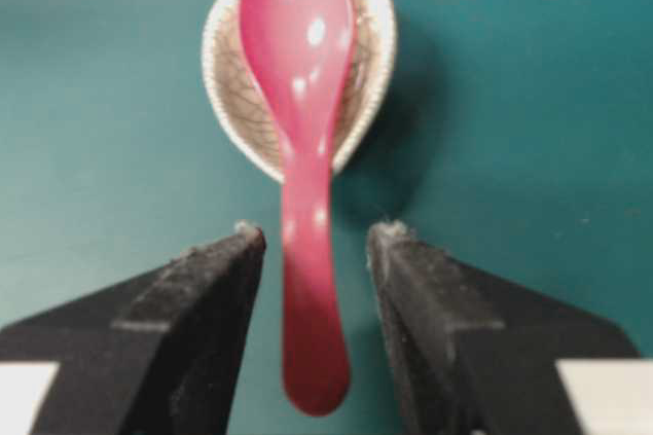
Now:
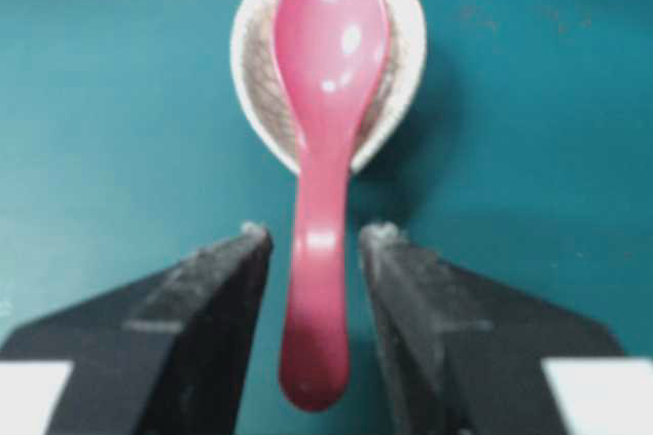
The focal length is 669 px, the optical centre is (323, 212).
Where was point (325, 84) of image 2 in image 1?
[296, 84]
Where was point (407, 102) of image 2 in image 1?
[382, 90]
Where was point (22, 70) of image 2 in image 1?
[15, 116]
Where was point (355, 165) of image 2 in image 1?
[336, 164]
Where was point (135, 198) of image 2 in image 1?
[135, 226]
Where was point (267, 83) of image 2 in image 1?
[245, 92]
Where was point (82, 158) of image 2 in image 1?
[81, 194]
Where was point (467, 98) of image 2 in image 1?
[451, 72]
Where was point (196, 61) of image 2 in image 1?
[179, 79]
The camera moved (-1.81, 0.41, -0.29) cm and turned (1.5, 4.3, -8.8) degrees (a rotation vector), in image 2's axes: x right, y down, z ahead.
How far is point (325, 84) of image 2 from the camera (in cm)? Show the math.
In image 1: (296, 84)
Lens distortion: small
With the camera's turn undone = (296, 84) rotated by (-1.5, -4.3, 8.8) degrees = (265, 95)
Parallax in x = 265 - 325 = -60 px
Pixels from centre = 265 - 323 = -58 px
Depth = (focal length * move right - pixels from centre * move ahead) / parallax = (669 * (-1.81) - (-58) * (-0.29)) / (-60) = (-1210.89 - 16.82) / (-60) = -1227.71 / (-60) = 20.5 cm
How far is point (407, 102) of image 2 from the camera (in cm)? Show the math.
In image 1: (382, 90)
Lens distortion: small
With the camera's turn undone = (382, 90) rotated by (-1.5, -4.3, 8.8) degrees = (348, 115)
Parallax in x = 348 - 407 = -59 px
Pixels from centre = 348 - 323 = 25 px
Depth = (focal length * move right - pixels from centre * move ahead) / parallax = (669 * (-1.81) - 25 * (-0.29)) / (-59) = (-1210.89 - (-7.25)) / (-59) = -1203.64 / (-59) = 20.4 cm
